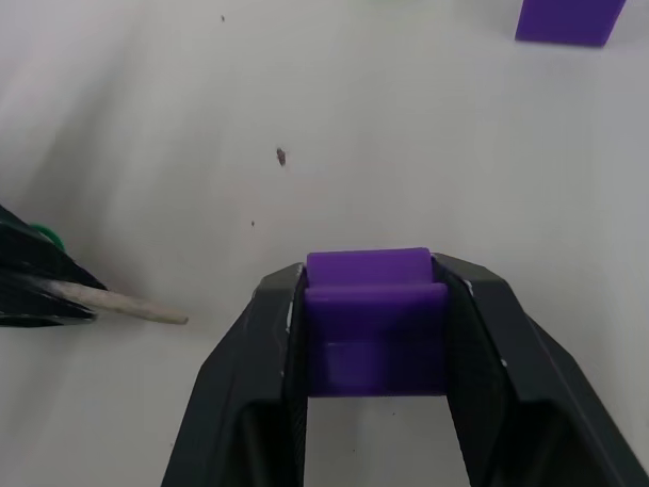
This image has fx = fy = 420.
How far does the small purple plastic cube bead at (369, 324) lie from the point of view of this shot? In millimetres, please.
81
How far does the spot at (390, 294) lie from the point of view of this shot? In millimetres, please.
79
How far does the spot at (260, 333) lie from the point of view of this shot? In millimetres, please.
67
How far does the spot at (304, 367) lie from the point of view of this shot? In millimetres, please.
77
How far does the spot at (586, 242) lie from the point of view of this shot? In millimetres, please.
113
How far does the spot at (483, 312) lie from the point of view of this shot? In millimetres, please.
66
